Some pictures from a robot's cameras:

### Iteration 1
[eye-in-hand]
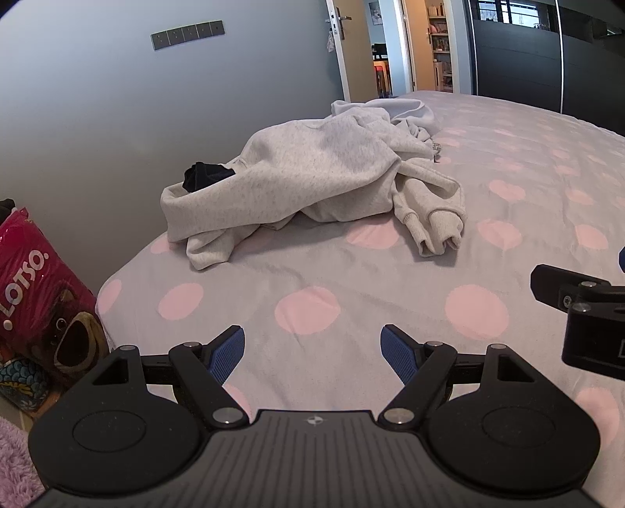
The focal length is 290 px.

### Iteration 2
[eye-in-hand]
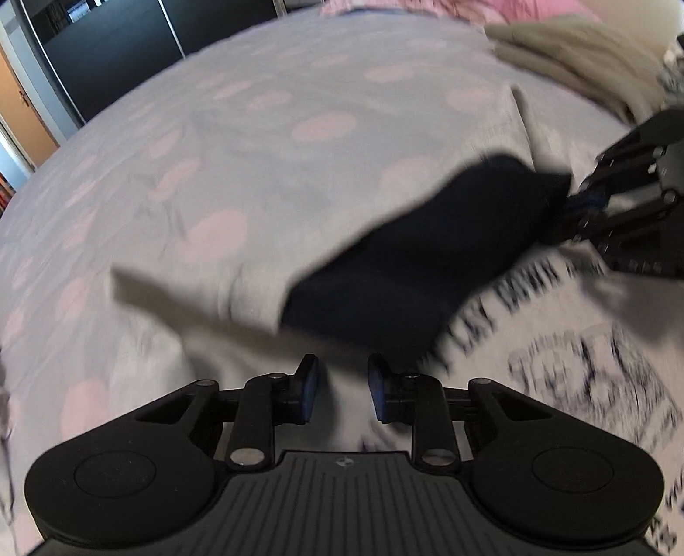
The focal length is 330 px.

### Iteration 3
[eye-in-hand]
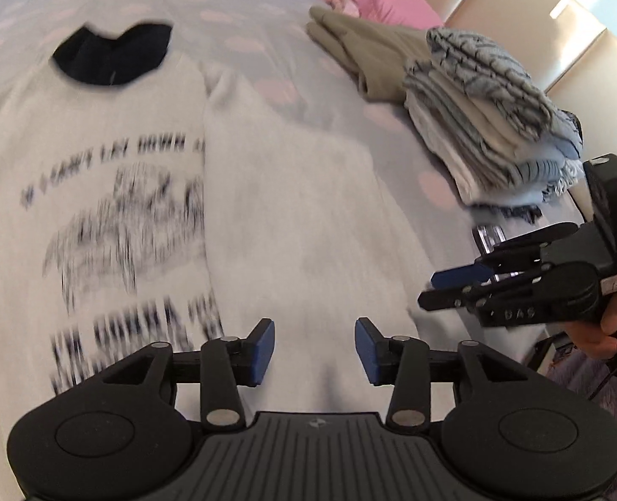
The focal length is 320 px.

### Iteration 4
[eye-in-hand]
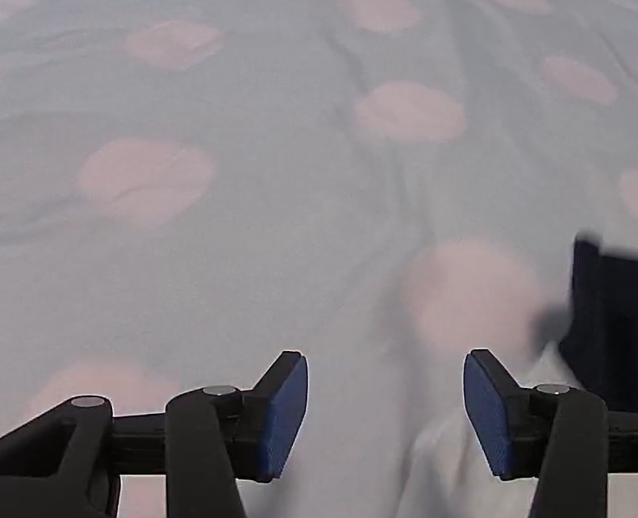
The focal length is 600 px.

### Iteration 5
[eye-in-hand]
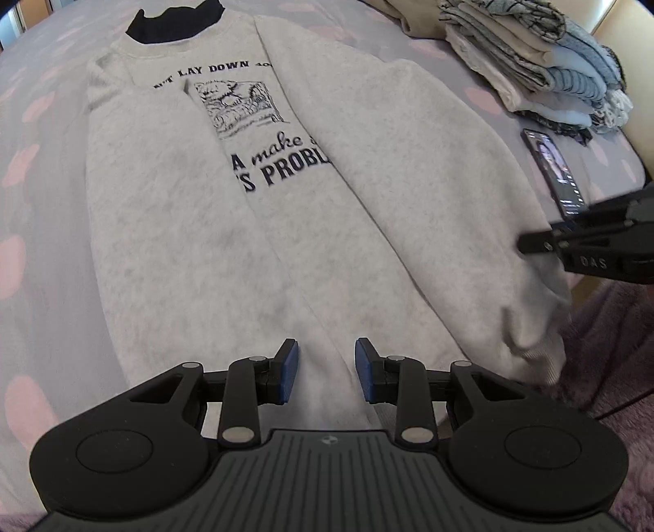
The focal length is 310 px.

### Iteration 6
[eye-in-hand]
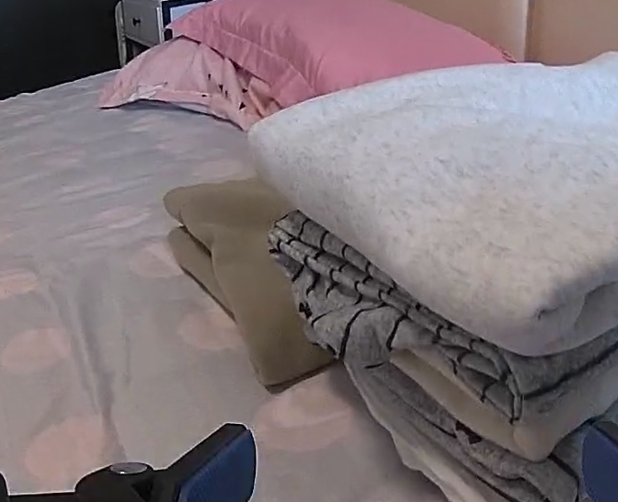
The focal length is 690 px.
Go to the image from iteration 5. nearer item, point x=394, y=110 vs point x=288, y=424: point x=288, y=424
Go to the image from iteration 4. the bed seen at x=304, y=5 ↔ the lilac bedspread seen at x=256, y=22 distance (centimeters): 5.3
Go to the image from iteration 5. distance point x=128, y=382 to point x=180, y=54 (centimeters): 39.5
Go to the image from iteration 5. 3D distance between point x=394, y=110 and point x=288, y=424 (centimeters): 29.6
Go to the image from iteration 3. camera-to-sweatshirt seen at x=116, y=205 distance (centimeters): 23.1
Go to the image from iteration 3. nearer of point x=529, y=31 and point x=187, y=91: point x=187, y=91
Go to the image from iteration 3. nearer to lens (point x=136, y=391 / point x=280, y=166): point x=136, y=391
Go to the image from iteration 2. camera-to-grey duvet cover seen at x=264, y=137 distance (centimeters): 33.6
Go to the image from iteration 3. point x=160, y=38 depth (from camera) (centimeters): 29.5
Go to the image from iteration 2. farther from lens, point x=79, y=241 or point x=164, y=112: point x=164, y=112
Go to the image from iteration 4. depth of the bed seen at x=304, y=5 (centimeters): 46.0
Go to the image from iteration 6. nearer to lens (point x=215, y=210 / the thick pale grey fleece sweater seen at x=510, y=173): thick pale grey fleece sweater seen at x=510, y=173
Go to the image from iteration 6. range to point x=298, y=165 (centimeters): 38.4
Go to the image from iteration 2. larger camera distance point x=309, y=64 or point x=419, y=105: point x=309, y=64
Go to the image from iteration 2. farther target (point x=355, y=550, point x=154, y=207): point x=154, y=207
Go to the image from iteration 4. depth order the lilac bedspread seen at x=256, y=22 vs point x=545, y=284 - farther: lilac bedspread seen at x=256, y=22
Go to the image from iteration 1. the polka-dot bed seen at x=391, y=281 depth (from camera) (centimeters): 31.7
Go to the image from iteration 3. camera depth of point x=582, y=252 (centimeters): 15.7
